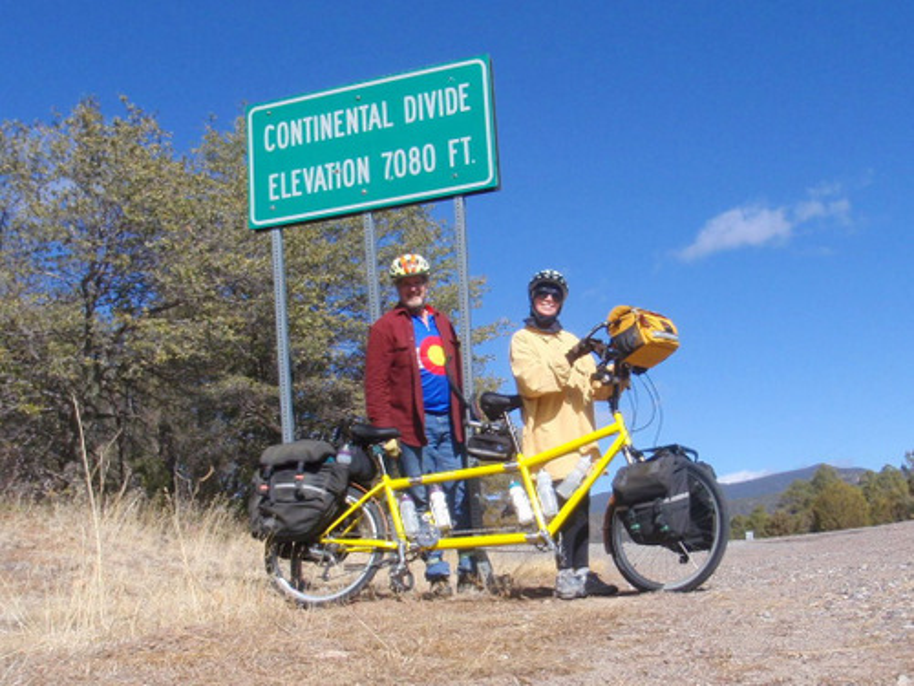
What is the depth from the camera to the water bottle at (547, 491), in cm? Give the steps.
Edges: (540, 470), (552, 517)
Real span across the line of sight ≈ 25.4 cm
Span in pixels = sqrt((552 - 540)^2 + (517 - 470)^2) = 49 px
Focal length ≈ 1050 px
Depth = focal length * real span / span in pixels = 1050 * 25.4 / 49 = 544.3 cm
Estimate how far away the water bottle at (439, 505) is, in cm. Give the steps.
Edges: (434, 485), (445, 531)
Real span across the line of sight ≈ 25.7 cm
Span in pixels = sqrt((445 - 434)^2 + (531 - 485)^2) = 47 px
Depth = focal length * real span / span in pixels = 1050 * 25.7 / 47 = 574.1 cm
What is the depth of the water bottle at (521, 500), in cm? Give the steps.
Edges: (513, 481), (527, 525)
Real span across the line of sight ≈ 24.4 cm
Span in pixels = sqrt((527 - 513)^2 + (525 - 481)^2) = 46 px
Depth = focal length * real span / span in pixels = 1050 * 24.4 / 46 = 557.0 cm
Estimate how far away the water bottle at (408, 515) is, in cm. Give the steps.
Edges: (403, 493), (414, 536)
Real span across the line of sight ≈ 24.4 cm
Span in pixels = sqrt((414 - 403)^2 + (536 - 493)^2) = 44 px
Depth = focal length * real span / span in pixels = 1050 * 24.4 / 44 = 582.3 cm
